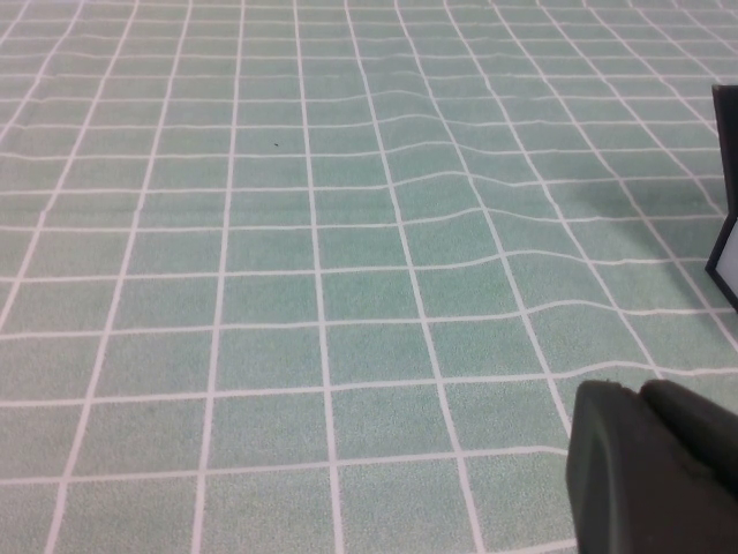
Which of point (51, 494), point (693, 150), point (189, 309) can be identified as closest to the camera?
point (51, 494)

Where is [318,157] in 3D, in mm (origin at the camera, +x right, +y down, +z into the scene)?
(-32, -93, 483)

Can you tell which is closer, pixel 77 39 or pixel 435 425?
pixel 435 425

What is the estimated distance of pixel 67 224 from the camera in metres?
0.42

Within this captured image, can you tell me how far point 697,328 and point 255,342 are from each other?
0.756 feet

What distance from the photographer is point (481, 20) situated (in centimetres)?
67.4

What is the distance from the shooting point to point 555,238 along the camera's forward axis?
0.42 meters

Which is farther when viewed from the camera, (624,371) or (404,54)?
(404,54)

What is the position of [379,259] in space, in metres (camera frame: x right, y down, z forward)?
(0.009, -0.019, 0.402)

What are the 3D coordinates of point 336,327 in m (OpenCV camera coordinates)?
(-0.015, 0.018, 0.360)

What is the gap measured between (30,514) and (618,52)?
0.58 metres

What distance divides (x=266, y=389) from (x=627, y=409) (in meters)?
0.24

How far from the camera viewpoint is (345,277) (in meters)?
0.39

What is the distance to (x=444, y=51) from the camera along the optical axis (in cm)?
62.0

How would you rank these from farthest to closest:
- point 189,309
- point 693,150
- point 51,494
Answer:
point 693,150 → point 189,309 → point 51,494

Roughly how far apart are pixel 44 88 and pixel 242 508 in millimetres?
408

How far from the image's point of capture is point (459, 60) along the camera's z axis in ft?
1.99

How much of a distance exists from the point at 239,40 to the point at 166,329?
0.36m

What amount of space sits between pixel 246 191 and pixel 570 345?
224 millimetres

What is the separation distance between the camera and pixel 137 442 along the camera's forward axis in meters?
0.30

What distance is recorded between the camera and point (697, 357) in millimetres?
355

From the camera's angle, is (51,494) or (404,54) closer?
(51,494)

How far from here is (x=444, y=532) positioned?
277 mm
